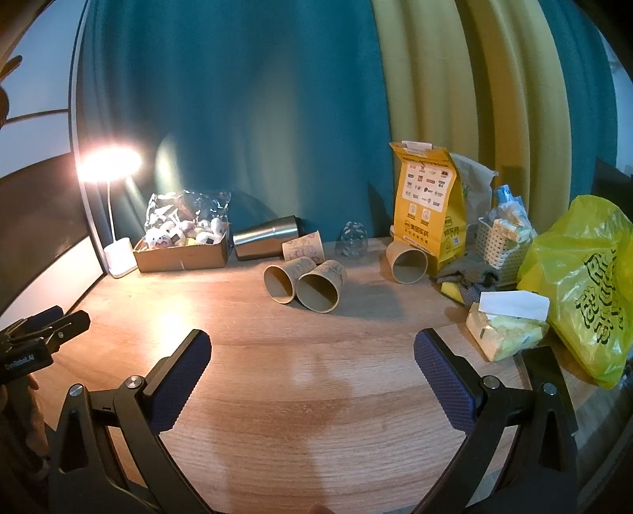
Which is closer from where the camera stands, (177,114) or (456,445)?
(456,445)

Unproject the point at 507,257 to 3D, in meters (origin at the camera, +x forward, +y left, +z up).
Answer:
(0.355, -0.363, 0.002)

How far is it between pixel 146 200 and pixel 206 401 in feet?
1.793

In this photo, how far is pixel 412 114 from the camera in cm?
49.5

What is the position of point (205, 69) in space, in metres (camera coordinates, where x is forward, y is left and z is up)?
(0.404, 0.256, 0.445)

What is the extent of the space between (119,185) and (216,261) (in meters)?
0.362

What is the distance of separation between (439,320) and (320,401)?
0.231m

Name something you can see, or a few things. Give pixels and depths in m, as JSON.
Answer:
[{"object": "printed cup", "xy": [302, 246], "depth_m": 0.509}, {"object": "steel tumbler", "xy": [267, 237], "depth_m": 0.545}, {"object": "yellow paper bag", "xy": [429, 206], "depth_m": 0.423}]

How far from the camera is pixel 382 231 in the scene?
0.657 meters

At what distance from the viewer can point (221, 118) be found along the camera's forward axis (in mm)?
479

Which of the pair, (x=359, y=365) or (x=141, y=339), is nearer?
(x=359, y=365)

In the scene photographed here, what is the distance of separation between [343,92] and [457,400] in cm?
59.8

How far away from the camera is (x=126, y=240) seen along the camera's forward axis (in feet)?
1.782

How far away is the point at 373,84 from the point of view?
467 mm

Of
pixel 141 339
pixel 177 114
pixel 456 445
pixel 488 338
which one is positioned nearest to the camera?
pixel 456 445

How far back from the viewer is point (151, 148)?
473 millimetres

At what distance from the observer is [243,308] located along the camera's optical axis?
16.44 inches

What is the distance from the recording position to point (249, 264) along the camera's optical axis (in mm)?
556
